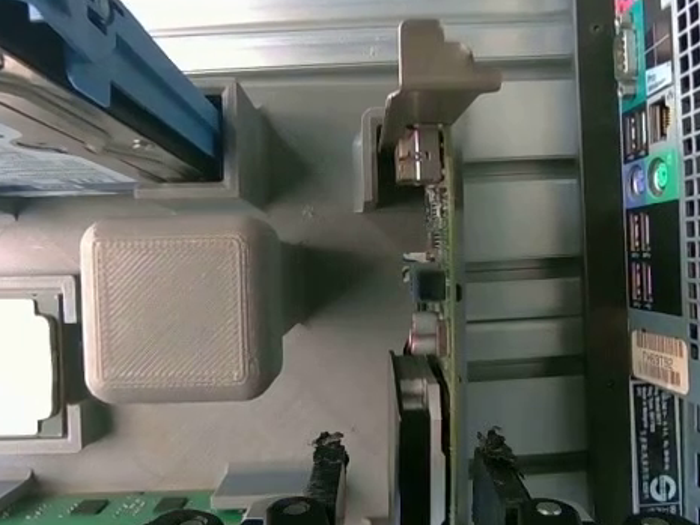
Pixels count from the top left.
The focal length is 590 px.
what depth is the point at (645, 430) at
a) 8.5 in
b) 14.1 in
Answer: a
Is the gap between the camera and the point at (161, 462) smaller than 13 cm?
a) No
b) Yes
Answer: a
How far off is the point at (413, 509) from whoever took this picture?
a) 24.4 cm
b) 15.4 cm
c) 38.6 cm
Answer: b
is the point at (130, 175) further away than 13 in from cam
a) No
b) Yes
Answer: a
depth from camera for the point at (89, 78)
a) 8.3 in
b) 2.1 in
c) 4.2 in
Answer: c
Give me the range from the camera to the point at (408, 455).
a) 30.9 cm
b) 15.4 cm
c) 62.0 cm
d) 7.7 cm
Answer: b
